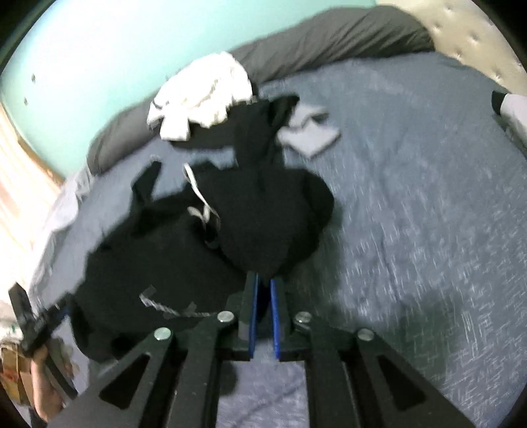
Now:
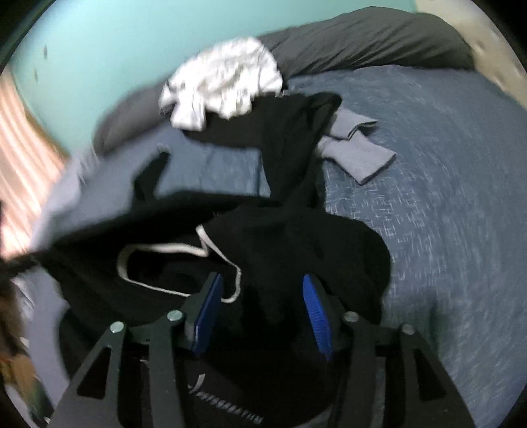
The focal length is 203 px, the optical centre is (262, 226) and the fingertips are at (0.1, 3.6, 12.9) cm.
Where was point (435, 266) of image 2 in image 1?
[376, 205]
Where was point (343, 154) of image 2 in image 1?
[296, 139]
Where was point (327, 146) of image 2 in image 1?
[285, 135]
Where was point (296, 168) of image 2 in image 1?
[260, 156]
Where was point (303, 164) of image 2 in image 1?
[264, 151]
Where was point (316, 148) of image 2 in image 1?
[276, 139]
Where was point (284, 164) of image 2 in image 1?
[249, 153]
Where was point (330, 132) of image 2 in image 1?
[288, 124]
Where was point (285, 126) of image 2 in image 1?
[252, 126]
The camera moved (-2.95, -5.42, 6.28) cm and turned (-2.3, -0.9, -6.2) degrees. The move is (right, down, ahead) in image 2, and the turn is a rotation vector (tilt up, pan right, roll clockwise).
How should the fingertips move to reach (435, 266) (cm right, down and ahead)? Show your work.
Match in image 1: (376, 205)
Lens distortion: too large to triangulate
Depth by eye ≈ 14.3 cm
Right of the camera ≈ 17.0 cm
Down from the camera ≈ 3.9 cm
From the fingertips = (right, down, depth) − fingertips = (17.0, 3.9, 14.3) − (0.1, 3.6, 12.9) = (16.9, 0.3, 1.4) cm
Between the fingers? no
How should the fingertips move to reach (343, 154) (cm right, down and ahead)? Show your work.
Match in image 1: (296, 139)
Lens distortion: too large to triangulate
Depth by eye ≈ 23.9 cm
Right of the camera ≈ 10.5 cm
Down from the camera ≈ -9.4 cm
From the fingertips = (right, down, depth) − fingertips = (10.5, -9.4, 23.9) − (0.1, 3.6, 12.9) = (10.4, -13.0, 11.0) cm
Between the fingers? no
